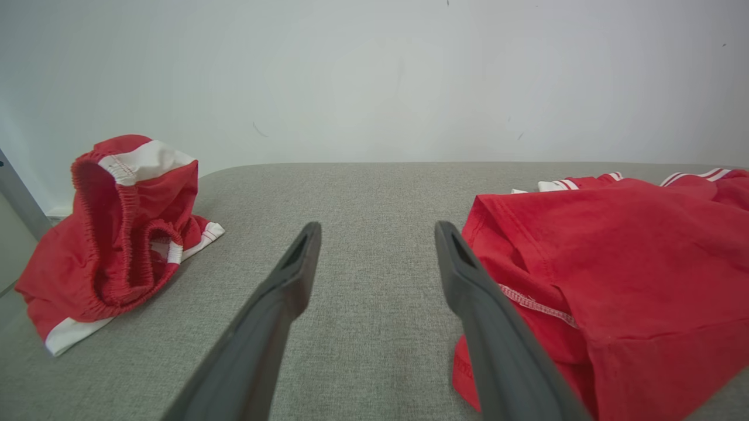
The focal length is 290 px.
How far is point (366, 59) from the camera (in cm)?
50.5
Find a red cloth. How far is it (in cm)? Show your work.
Pixel: (107, 256)
Endpoints: (75, 193), (153, 294)
Size in the image = √((153 - 75)² + (294 - 193)²) = 128 px
Real size ≈ 9.1 cm
Distance = focal length · real size / size in the image = 290 · 9.1 / 128 = 20.6 cm
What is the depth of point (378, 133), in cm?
57.4
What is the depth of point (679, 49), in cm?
47.1
